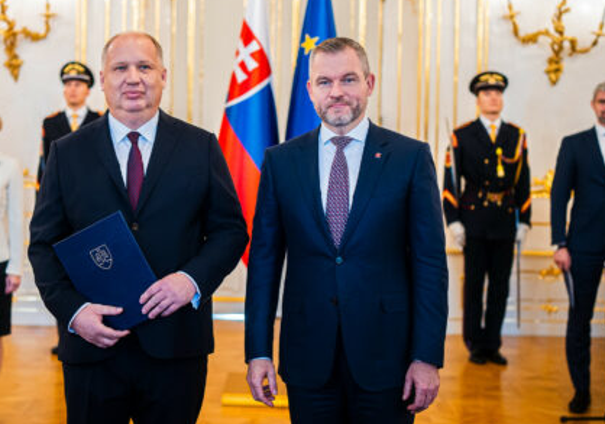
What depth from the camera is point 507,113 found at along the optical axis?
6017mm

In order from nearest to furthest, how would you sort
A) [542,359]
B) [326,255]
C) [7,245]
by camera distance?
[326,255]
[7,245]
[542,359]

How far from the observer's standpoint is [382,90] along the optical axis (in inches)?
244

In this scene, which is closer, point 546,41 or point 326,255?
point 326,255

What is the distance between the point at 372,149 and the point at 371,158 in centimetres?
3

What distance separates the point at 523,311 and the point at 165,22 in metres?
3.58

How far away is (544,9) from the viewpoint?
5964 millimetres

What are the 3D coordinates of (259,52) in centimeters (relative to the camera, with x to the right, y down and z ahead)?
(-23, -85, 414)

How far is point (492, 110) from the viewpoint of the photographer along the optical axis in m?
5.35

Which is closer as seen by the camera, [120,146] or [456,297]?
[120,146]

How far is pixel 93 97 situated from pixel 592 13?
12.5 ft

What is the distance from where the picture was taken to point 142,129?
6.65 ft

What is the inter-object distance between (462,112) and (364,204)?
14.0ft

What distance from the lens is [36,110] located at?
5924 mm

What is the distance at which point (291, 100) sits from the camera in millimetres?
4132

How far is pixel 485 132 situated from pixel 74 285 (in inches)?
154

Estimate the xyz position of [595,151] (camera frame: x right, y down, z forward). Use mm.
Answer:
(1516, -317, 4124)

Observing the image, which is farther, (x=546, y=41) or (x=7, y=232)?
(x=546, y=41)

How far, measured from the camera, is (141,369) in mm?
1972

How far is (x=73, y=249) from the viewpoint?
6.22 ft

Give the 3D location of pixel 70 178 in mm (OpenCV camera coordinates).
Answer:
(-602, -86, 1988)

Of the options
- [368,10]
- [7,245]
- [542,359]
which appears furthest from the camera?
[368,10]

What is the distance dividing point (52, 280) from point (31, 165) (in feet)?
14.1
